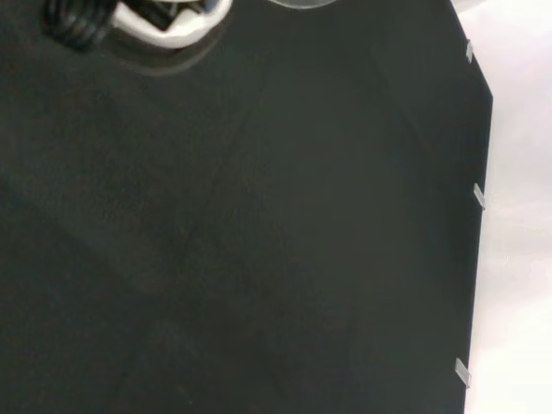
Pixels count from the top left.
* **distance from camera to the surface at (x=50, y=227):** 12 in
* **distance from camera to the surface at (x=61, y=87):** 13 in
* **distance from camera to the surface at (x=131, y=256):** 14 in
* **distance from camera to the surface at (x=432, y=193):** 30 in
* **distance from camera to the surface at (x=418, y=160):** 30 in
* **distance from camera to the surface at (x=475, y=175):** 36 in
